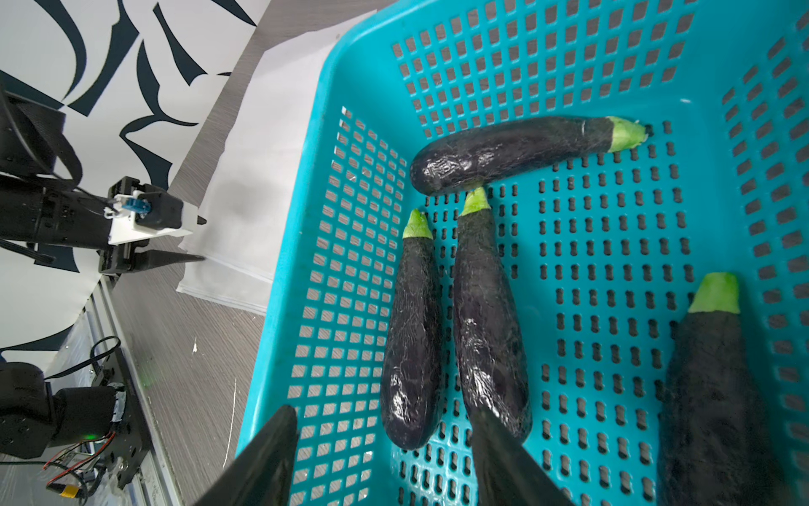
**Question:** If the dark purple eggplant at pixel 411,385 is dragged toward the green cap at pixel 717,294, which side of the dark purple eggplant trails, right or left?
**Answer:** Left

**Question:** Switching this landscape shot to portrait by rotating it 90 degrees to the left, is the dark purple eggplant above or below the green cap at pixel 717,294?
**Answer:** Below

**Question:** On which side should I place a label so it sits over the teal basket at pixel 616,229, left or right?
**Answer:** Right

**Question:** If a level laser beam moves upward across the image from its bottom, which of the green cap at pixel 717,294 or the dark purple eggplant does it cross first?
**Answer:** The dark purple eggplant

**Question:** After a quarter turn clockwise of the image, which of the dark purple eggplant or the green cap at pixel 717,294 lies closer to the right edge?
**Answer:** The green cap

